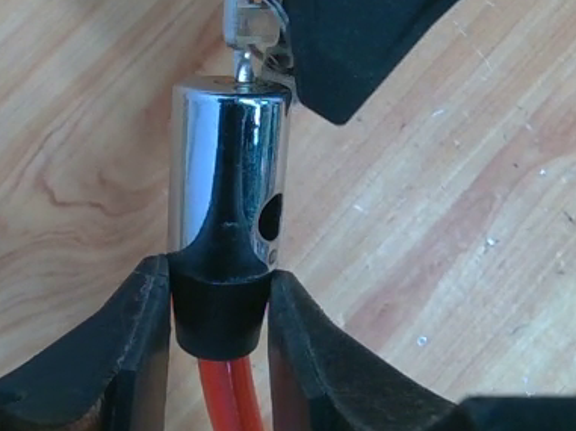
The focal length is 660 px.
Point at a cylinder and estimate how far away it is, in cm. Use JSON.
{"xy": [229, 112], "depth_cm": 12.3}
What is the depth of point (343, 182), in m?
0.213
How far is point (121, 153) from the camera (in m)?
0.209
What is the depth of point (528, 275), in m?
0.215
